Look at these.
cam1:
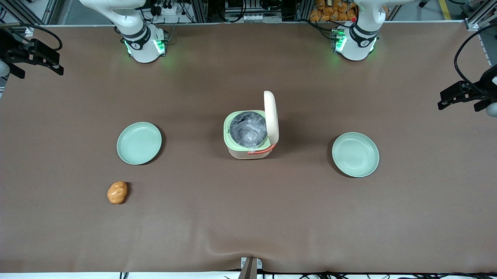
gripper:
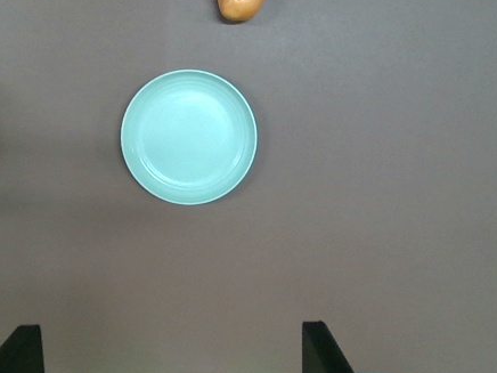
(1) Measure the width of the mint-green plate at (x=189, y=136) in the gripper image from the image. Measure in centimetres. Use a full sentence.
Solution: Width-wise, the mint-green plate at (x=189, y=136) in the gripper image comes in at 19.9 cm.
